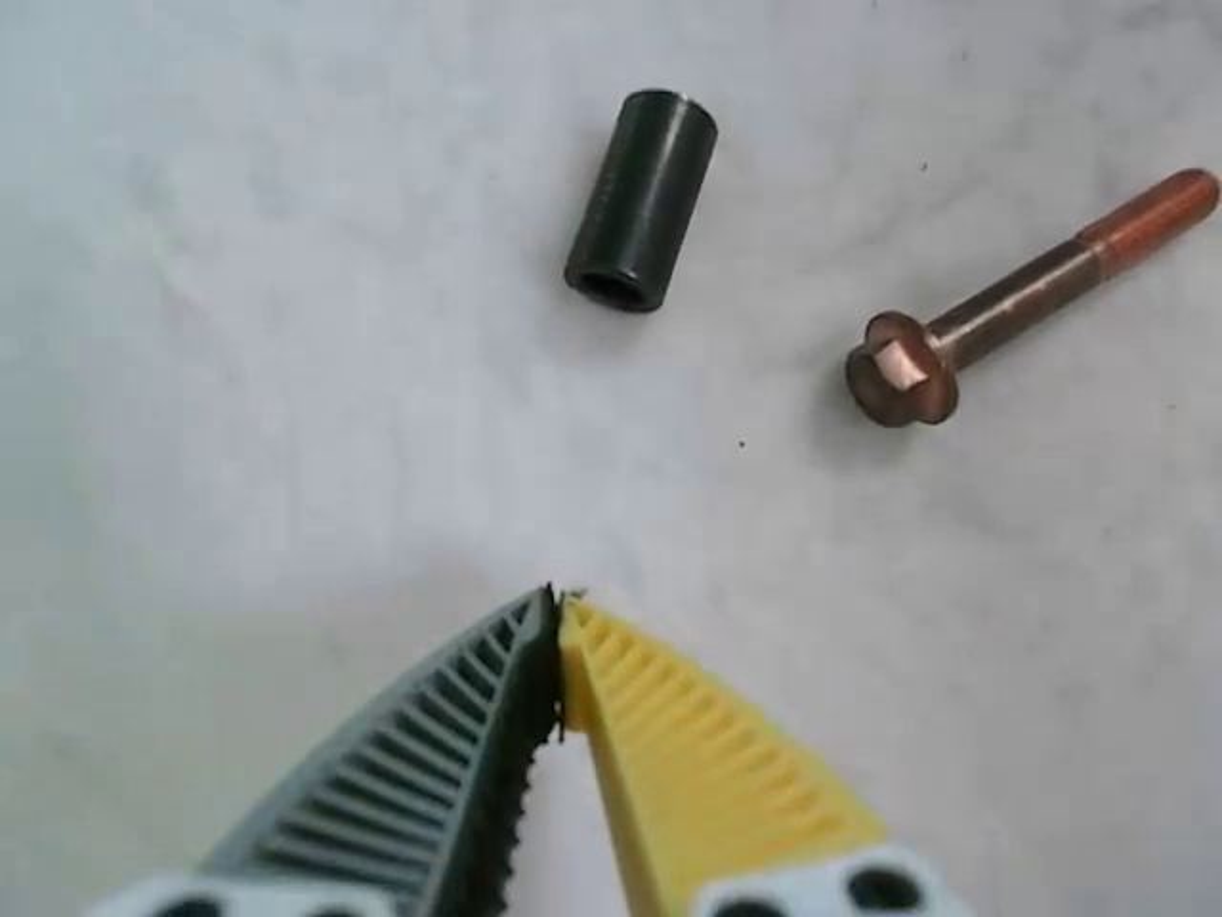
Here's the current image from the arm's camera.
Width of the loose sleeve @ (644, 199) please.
0.017m
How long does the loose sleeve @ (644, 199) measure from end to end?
0.037m
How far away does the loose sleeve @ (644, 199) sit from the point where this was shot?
0.143m
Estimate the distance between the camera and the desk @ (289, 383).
0.152m
